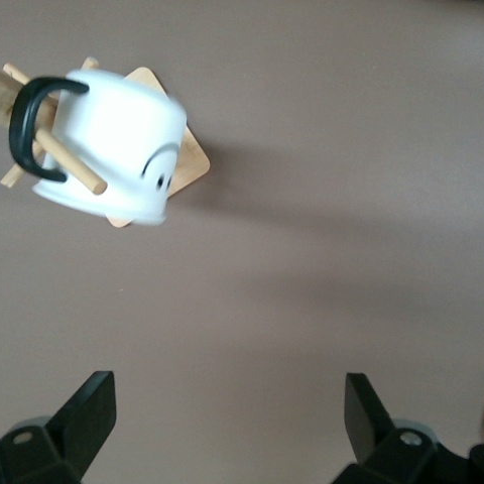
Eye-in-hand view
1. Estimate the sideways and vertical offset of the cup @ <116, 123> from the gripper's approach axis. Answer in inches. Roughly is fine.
Go 3 inches left and 5 inches up.
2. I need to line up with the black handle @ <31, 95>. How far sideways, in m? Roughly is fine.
0.11 metres left, approximately.
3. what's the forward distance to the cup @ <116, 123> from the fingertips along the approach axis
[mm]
Roughly 94 millimetres ahead of the tips.
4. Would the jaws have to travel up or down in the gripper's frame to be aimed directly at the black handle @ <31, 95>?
Shift up.
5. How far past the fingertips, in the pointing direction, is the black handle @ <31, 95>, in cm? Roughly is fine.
6 centimetres along the approach axis.
